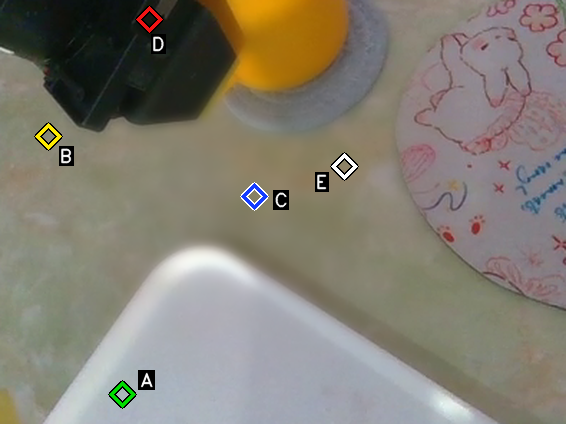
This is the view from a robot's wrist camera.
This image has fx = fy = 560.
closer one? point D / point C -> Point D.
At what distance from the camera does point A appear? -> About 28.5 centimeters.
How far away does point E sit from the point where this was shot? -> About 29.8 centimeters.
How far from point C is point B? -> About 17.1 centimeters.
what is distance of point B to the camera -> About 38.4 centimeters.
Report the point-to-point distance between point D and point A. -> About 18.6 centimeters.
